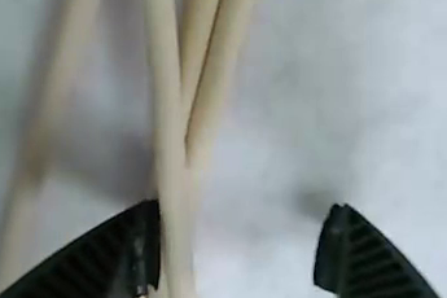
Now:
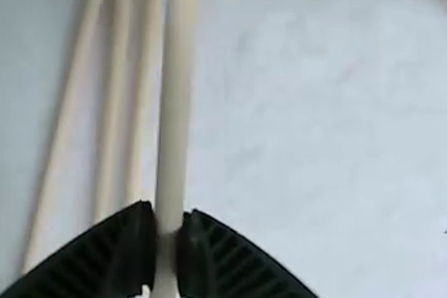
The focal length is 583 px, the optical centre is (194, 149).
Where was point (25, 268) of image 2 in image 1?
[13, 239]
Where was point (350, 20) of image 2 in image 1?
out of view
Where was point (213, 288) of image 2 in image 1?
on the gripper
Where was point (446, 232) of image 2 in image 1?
out of view
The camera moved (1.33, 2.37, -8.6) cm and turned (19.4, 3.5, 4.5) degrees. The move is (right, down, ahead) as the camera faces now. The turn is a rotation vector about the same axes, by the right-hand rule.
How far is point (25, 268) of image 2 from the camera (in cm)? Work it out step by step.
Match in image 1: (13, 239)
Lens distortion: small
Without the rotation = (13, 239) rotated by (-19.4, -3.5, -4.5) degrees = (-36, 485)
Parallax in y = 485 - 268 = 217 px
Pixels from centre = 485 - 149 = 336 px
Depth = (focal length * move down - pixels from centre * move ahead) / parallax = (583 * 2.37 - 336 * (-8.6)) / 217 = (1381.71 - (-2889.6)) / 217 = 4271.31 / 217 = 19.7 cm
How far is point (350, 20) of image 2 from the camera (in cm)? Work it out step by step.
Match in image 1: out of view, so can't triangulate
Depth ~ 19.5 cm
